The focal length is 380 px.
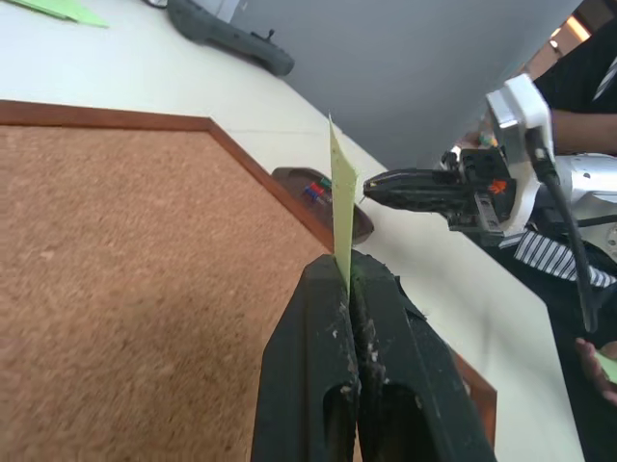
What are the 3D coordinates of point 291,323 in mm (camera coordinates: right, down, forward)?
(-3, 17, 70)

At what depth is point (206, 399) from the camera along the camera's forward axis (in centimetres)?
13.3

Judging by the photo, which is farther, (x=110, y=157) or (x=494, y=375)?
(x=494, y=375)

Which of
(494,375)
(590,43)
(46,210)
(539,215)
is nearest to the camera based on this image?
(46,210)

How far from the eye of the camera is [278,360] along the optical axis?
6.3cm

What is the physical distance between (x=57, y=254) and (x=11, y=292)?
0.075 feet

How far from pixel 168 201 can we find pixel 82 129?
2.59 inches

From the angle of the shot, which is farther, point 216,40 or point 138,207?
point 216,40

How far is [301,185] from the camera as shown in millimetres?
340

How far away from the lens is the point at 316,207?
0.321 meters

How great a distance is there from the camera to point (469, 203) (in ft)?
0.988

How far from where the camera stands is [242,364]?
153mm

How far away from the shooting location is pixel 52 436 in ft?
0.333

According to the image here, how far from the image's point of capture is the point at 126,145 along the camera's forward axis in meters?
0.222

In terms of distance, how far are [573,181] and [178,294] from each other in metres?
0.293

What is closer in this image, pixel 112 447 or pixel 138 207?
pixel 112 447

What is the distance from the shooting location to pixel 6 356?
10.9 centimetres

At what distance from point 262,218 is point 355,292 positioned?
0.179 m

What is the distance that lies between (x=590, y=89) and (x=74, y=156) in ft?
3.117

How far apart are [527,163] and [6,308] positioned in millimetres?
292

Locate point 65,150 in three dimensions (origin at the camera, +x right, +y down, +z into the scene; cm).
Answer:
(-12.5, -4.3, 19.0)

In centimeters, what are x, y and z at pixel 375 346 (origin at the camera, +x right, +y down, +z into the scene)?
(1.1, 1.9, 6.1)

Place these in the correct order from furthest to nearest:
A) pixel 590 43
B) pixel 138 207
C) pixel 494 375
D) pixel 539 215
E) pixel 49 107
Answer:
pixel 590 43
pixel 494 375
pixel 539 215
pixel 49 107
pixel 138 207
